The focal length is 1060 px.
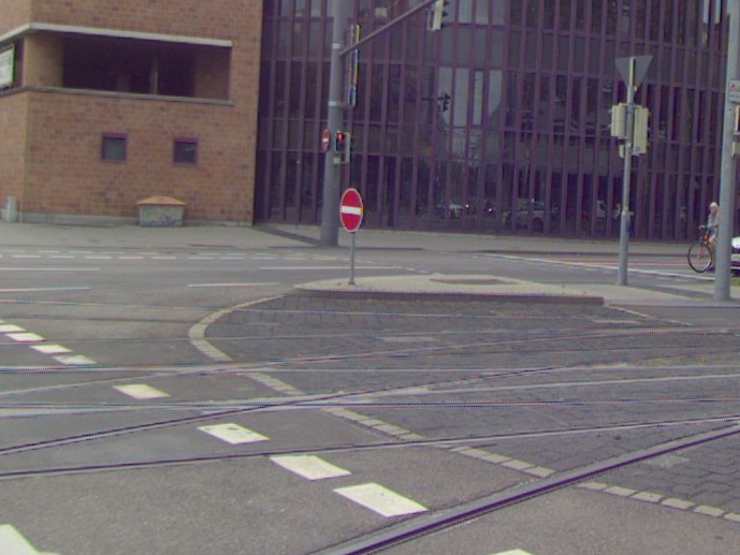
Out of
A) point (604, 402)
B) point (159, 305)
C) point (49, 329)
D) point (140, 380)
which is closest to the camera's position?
point (604, 402)

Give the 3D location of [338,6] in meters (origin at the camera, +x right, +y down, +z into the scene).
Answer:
(-0.90, -7.70, 31.24)

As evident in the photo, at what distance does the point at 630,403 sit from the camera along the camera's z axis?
7.90m

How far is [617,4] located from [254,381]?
33.0 metres

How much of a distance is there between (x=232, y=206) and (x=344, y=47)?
10110mm

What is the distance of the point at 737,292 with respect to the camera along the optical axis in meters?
17.2

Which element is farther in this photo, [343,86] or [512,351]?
[343,86]

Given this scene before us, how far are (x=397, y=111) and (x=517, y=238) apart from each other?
11.2m

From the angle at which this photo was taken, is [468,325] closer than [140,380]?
No

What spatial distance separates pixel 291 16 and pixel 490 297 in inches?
1021

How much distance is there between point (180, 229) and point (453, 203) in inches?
382

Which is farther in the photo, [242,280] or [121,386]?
[242,280]

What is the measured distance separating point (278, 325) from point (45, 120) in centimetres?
2781

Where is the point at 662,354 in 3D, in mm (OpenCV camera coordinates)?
(2974, 762, 10539)

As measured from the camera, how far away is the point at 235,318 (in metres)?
12.3

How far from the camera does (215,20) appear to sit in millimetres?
38243

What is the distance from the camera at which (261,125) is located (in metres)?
40.0

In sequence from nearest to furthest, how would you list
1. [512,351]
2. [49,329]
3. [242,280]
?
[512,351], [49,329], [242,280]

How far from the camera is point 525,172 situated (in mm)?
38149

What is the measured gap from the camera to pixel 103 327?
439 inches

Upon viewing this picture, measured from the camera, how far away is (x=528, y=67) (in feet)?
124

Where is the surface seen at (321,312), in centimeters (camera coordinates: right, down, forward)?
(-57, 41, 1309)

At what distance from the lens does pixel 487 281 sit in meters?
16.4
